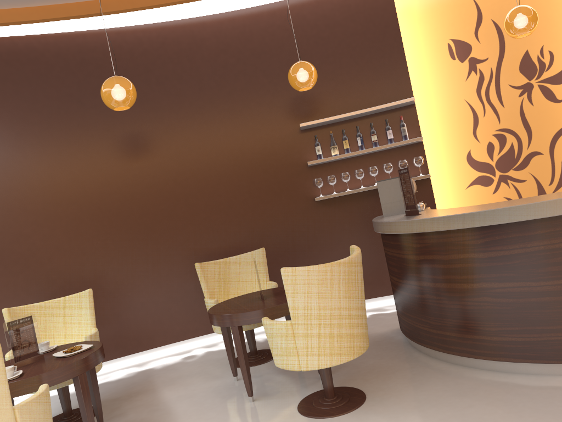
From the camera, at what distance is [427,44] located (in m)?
6.22

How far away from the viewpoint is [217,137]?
578cm

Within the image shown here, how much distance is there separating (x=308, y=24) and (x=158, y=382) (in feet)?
14.1

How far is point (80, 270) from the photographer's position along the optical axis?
5.38 m

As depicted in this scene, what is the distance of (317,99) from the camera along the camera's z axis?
5.81 meters

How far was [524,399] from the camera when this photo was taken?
2.84 metres

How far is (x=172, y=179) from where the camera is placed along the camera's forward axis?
18.7ft

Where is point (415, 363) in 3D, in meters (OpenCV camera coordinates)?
(1.03, 1.17, 3.74)

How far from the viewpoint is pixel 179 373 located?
4728 mm

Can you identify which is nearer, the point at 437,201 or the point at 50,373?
the point at 50,373

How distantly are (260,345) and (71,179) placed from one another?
277 centimetres

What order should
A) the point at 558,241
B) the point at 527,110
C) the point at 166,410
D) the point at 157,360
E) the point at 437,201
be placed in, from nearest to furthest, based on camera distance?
1. the point at 558,241
2. the point at 166,410
3. the point at 157,360
4. the point at 527,110
5. the point at 437,201

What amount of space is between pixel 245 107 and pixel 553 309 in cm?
397

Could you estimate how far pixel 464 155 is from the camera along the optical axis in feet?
20.2

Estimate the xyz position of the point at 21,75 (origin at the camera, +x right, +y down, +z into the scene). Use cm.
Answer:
(-283, -148, 531)

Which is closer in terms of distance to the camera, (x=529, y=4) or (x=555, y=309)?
(x=555, y=309)

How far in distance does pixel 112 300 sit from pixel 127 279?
27 centimetres

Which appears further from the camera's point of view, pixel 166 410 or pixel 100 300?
pixel 100 300

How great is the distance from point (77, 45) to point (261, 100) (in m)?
2.17

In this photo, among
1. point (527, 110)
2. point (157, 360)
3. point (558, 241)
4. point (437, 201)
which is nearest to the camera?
point (558, 241)

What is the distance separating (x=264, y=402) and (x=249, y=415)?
20 centimetres

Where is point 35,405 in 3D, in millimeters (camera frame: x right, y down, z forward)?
(-1274, 1009, 2531)

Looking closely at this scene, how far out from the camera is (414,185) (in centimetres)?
447
